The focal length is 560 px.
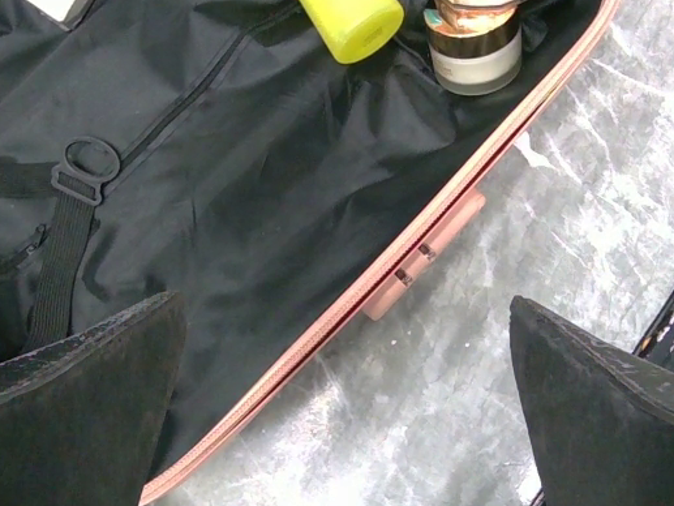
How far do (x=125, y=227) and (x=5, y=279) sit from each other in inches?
3.29

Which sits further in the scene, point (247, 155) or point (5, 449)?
point (247, 155)

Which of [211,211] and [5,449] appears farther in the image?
[211,211]

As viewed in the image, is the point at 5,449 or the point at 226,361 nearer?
the point at 5,449

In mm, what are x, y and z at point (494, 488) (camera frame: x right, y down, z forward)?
(92, 136, 323)

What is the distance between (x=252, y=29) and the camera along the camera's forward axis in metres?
0.381

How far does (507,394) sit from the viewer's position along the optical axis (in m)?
0.331

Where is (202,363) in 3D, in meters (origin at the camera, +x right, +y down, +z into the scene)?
(-0.080, 0.066, 0.344)

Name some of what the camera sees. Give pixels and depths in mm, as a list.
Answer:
- jar (481, 1): 306 mm

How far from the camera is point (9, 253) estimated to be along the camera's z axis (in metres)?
0.377

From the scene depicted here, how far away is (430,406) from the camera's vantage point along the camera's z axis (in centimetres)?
33.6

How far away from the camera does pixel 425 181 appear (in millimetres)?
336

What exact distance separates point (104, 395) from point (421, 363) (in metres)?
0.256

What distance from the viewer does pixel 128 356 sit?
0.117 meters

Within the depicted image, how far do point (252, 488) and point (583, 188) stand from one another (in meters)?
0.275

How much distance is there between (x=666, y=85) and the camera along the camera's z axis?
352 mm

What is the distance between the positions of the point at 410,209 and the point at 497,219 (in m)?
0.060

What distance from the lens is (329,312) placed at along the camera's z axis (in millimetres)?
241
